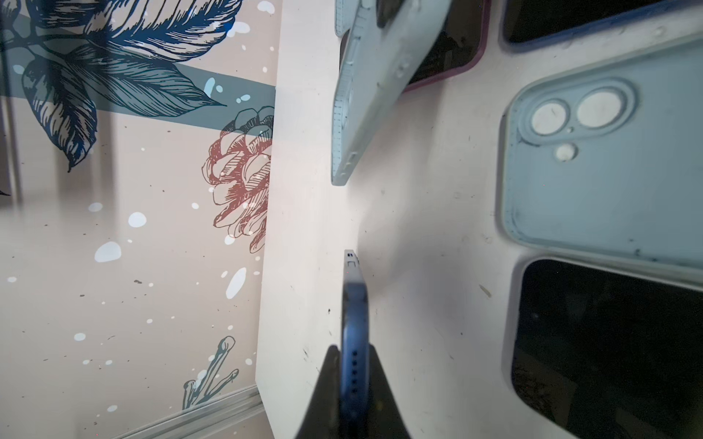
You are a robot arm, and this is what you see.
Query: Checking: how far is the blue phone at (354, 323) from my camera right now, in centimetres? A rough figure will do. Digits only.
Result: 7
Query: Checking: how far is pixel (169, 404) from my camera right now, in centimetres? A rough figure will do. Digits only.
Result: 49
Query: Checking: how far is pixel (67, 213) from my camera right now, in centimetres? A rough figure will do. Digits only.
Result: 36
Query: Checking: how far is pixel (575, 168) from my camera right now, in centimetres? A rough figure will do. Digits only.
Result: 11
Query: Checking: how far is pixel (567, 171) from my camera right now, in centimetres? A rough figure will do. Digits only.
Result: 12
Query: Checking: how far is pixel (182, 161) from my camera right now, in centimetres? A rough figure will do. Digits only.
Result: 41
